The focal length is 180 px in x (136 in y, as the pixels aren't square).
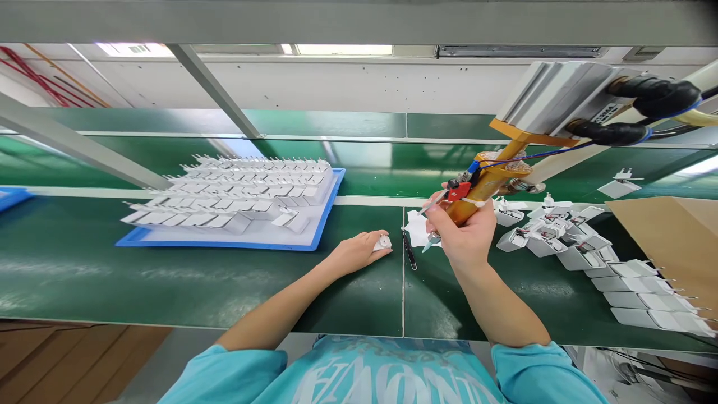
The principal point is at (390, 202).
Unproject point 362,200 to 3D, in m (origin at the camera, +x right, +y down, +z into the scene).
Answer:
(-0.081, -0.008, 0.513)

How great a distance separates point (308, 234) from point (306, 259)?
0.272ft

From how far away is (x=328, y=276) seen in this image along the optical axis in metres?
0.305

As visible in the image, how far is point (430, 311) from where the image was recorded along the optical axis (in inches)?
12.59

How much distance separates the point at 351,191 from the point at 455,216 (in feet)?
1.427

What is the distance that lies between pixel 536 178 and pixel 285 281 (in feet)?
1.597

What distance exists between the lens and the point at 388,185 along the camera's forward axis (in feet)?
1.839

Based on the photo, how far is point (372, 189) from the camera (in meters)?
0.559

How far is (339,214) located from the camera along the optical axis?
1.623 feet

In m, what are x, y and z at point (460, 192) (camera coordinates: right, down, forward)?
(0.060, -0.011, 0.151)

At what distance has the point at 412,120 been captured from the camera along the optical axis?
900 mm

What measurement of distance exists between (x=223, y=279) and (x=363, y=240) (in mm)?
329

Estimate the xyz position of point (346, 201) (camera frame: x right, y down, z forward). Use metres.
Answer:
(-0.125, -0.003, 0.505)

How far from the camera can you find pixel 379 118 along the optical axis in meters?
0.923

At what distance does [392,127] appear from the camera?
33.86 inches

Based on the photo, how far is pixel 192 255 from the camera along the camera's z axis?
0.394 meters
